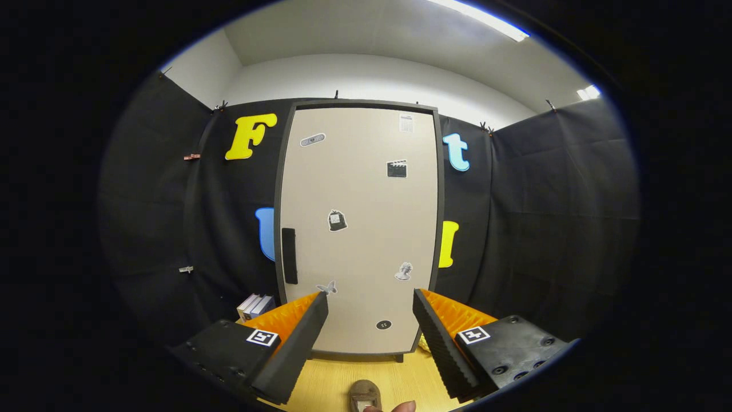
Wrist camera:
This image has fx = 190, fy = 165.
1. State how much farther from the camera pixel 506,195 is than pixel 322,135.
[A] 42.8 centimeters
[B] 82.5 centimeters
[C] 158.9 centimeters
A
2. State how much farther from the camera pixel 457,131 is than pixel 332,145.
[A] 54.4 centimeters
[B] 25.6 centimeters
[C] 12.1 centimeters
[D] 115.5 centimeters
A
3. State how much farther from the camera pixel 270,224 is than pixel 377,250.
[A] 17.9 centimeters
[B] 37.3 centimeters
B
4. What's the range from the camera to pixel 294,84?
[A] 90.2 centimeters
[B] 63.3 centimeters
A
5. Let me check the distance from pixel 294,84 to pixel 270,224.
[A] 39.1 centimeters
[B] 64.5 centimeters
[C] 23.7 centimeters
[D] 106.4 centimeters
D
